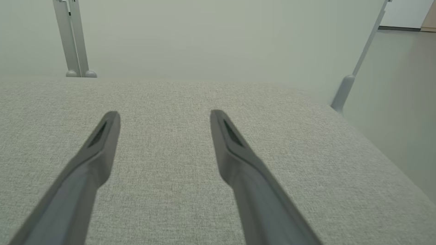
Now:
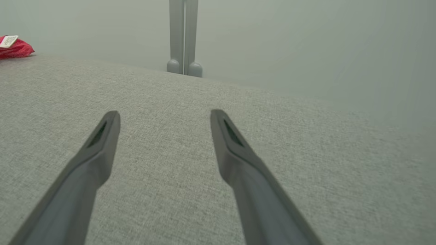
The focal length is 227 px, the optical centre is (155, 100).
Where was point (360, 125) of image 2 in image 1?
[164, 86]
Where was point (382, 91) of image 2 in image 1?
[213, 72]
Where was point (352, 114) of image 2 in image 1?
[164, 82]
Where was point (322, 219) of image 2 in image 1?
[128, 122]
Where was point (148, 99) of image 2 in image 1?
[43, 92]
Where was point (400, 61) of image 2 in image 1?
[217, 52]
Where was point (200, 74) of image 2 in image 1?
[95, 79]
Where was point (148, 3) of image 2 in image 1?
[40, 26]
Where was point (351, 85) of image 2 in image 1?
[195, 71]
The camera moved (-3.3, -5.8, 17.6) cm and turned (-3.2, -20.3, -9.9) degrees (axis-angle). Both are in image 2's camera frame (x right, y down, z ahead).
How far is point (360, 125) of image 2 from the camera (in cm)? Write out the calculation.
Same point in image 1: (164, 86)
Lens distortion: too large to triangulate
Depth by eye ~ 22.0 cm
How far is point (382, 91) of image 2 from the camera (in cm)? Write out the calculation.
Same point in image 1: (213, 72)
Lens distortion: too large to triangulate
Depth by eye ~ 49.9 cm
